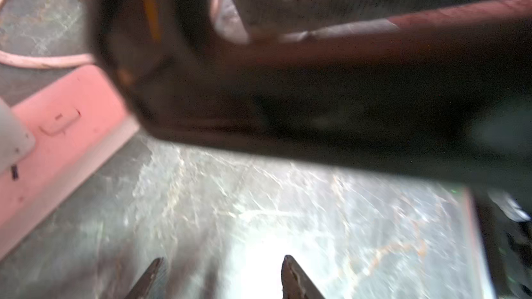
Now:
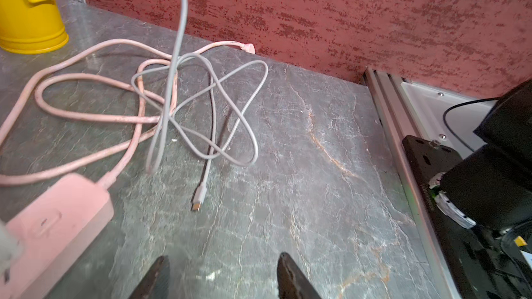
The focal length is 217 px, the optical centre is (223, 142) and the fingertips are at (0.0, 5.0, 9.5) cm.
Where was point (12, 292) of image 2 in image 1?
[22, 192]
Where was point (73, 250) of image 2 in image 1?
[94, 158]
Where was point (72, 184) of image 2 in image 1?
[93, 78]
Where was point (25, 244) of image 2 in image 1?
[36, 139]
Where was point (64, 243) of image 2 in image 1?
[84, 146]
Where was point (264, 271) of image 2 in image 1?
[302, 222]
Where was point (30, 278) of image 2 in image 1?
[44, 179]
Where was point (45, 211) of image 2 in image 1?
[59, 104]
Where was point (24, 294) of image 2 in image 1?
[38, 197]
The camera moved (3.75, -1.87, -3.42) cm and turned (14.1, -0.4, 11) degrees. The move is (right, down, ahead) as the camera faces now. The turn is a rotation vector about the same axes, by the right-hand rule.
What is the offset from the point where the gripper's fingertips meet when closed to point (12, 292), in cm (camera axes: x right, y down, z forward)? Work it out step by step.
Same point in image 1: (22, 192)
Lens distortion: small
Without the rotation = (22, 192) rotated by (-14.1, 0.4, -11) degrees = (21, 296)
Shift in x = 21 − 12 = 9 px, too small to triangulate
Depth by eye ≈ 12.5 cm
Right of the camera ≈ -12.2 cm
Down from the camera ≈ 8.2 cm
Offset = (right, down, depth) − fingertips = (-12.2, 8.2, 12.5) − (0.0, 5.0, 9.5) = (-12.2, 3.2, 3.0) cm
Would the fingertips close on that exact spot? no
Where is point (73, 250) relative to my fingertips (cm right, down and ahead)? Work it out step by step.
Same point in image 1: (94, 158)
Lens distortion: small
Without the rotation = (94, 158) rotated by (-14.1, 0.4, -11) degrees = (99, 240)
Shift in x = 99 − 73 = 26 px
Pixels from centre = 99 − 223 = -124 px
Depth = (focal length × move right − pixels from centre × move ahead) / shift = (217 × 3.75 − (-124) × (-3.42)) / 26 = (813.75 − 424.08) / 26 = 389.67 / 26 = 15.0 cm
Right of the camera ≈ -10.4 cm
Down from the camera ≈ 7.0 cm
Offset = (right, down, depth) − fingertips = (-10.4, 7.0, 15.0) − (0.0, 5.0, 9.5) = (-10.4, 2.0, 5.5) cm
Would the fingertips close on that exact spot? no
